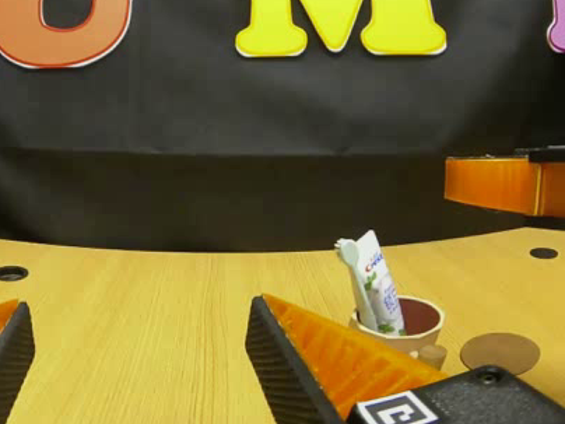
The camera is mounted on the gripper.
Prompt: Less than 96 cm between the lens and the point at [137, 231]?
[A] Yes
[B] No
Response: [A]

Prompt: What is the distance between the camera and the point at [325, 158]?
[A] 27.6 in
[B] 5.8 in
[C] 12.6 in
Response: [A]

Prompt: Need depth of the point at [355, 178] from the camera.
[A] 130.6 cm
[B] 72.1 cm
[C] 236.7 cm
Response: [B]

